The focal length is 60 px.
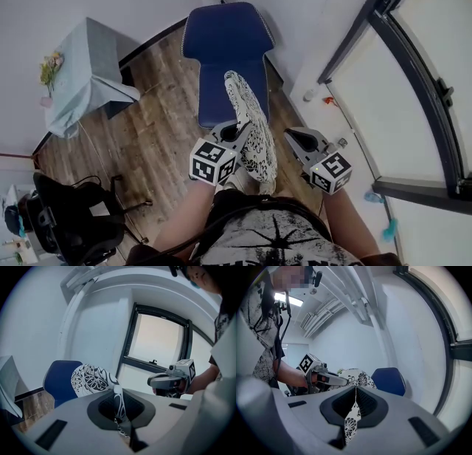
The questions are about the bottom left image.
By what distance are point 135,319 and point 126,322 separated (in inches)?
8.83

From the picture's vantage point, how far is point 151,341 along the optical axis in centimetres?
69.7

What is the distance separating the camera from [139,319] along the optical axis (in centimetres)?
69.9

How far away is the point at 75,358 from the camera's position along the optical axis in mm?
761

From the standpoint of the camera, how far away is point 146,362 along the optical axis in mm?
703

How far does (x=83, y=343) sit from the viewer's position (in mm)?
660

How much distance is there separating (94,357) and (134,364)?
0.525 metres

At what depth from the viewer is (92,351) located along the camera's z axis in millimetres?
616

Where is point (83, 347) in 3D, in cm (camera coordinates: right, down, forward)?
(-47.2, -18.2, 66.7)

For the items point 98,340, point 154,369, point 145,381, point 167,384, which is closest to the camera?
point 167,384

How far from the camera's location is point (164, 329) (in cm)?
60.2

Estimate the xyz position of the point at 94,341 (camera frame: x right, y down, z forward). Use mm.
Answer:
(-271, -218, 591)

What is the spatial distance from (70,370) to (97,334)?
0.456m

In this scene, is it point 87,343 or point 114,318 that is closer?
point 114,318

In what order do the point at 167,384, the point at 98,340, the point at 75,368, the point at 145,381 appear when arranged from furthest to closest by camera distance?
the point at 145,381, the point at 98,340, the point at 75,368, the point at 167,384

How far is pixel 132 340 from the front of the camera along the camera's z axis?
2.543 ft

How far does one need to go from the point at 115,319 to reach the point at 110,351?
0.317m

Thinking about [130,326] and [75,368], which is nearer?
[75,368]

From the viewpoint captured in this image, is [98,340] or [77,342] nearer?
[98,340]

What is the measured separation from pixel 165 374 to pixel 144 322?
0.836 metres

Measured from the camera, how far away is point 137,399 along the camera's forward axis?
6.5cm

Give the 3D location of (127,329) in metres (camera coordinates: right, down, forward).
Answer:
(0.126, -0.419, 0.674)

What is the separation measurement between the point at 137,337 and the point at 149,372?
54.3 centimetres
